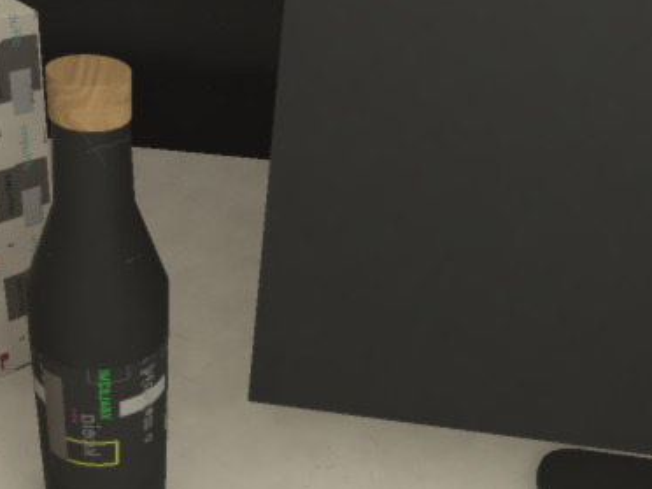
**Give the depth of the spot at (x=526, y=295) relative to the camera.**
34.0 cm.

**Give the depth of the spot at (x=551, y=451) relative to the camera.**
49.5 cm.

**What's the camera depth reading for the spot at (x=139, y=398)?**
36.6 cm.

